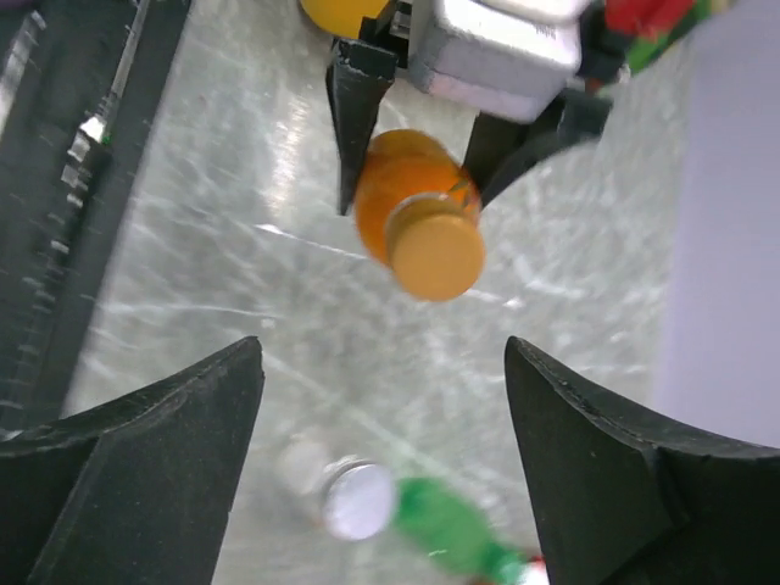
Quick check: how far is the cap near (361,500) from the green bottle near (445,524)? It comes to 11.2 cm.
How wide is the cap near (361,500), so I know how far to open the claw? About 5.4 cm across.
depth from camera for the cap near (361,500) 34.0 cm.
